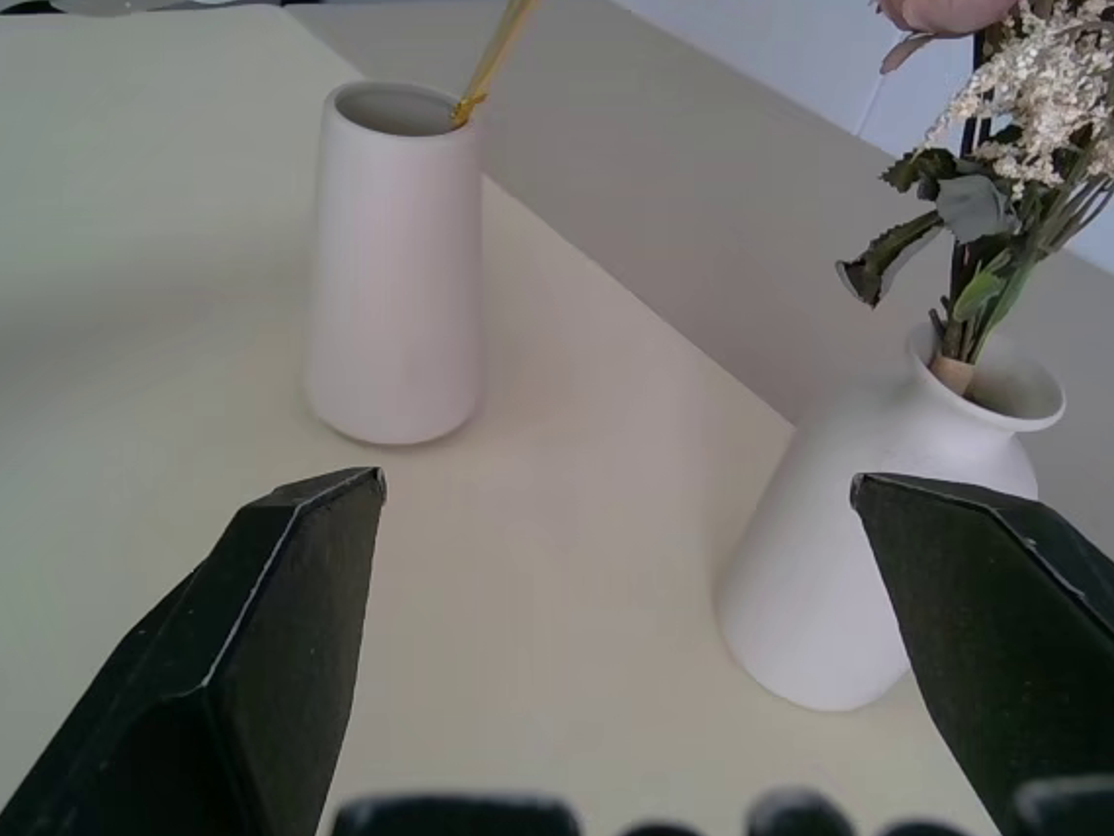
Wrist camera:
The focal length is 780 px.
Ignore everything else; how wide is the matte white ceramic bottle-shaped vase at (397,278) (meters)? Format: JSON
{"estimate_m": 0.065}

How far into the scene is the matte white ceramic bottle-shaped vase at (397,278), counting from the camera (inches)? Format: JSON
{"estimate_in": 11.5}

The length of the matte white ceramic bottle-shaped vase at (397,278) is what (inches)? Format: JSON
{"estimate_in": 5.8}

